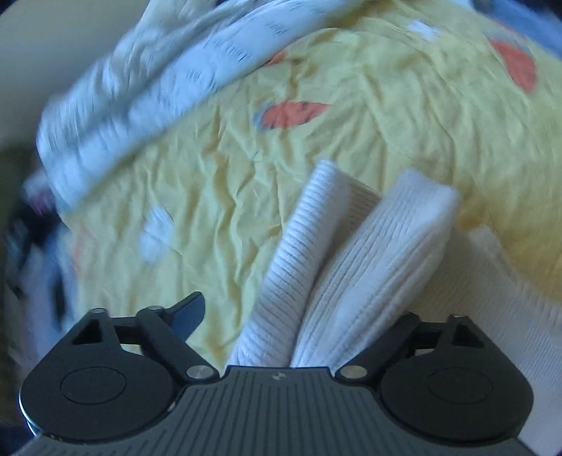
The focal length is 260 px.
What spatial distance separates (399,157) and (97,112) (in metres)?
0.49

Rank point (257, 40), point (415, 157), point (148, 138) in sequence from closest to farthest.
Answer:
point (415, 157)
point (257, 40)
point (148, 138)

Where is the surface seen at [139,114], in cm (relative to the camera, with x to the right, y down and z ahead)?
(-23.9, -20.9, 37.4)

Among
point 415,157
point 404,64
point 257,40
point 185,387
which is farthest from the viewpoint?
point 257,40

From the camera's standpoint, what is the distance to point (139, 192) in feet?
1.10

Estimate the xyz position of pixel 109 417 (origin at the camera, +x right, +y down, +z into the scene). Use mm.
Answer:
(-35, 38, 36)

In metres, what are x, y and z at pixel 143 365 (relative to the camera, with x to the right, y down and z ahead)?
(-0.035, 0.034, 0.055)

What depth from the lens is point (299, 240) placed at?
4.93 inches

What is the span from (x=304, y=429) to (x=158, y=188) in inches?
13.56

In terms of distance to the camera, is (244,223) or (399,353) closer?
(399,353)

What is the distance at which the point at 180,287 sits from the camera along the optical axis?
0.860ft

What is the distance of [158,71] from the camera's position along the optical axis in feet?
1.17

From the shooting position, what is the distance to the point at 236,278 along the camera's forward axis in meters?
0.24

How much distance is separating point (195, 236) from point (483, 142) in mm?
327

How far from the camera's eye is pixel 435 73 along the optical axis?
23.5 cm

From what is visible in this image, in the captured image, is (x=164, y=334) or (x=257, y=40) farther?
(x=257, y=40)

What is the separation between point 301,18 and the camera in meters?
0.30

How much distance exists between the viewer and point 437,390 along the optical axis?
0.05 metres

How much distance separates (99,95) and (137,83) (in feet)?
0.25

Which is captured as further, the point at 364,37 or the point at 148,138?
the point at 148,138

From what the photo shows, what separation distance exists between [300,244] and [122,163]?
1.282 ft

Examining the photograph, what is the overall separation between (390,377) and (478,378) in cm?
2.6

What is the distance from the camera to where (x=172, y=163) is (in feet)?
1.08
